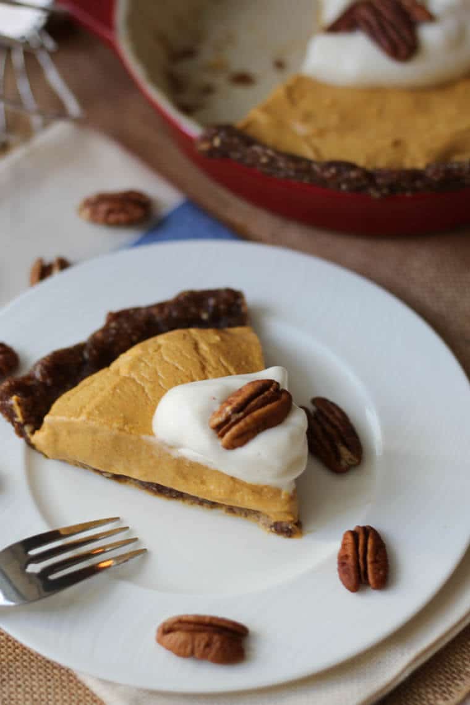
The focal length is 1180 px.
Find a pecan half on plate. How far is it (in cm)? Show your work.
Position in the image: (203, 638)
Endpoints: (156, 632), (242, 644)
Size in the image = sqrt((242 - 156)**2 + (644 - 632)**2) = 87 px
Physical size ~ 3.1 cm
Distance from the camera = focal length * physical size / size in the image = 1180 * 3.1 / 87 = 42.0 cm
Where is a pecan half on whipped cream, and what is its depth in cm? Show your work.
Position in the image: (250, 412)
Endpoints: (217, 433), (286, 389)
Size in the image = sqrt((286 - 217)**2 + (433 - 389)**2) = 82 px
Physical size ~ 3.1 cm
Distance from the camera = focal length * physical size / size in the image = 1180 * 3.1 / 82 = 44.6 cm
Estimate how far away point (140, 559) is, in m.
0.453
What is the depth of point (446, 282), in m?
0.570
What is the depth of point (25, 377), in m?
0.493
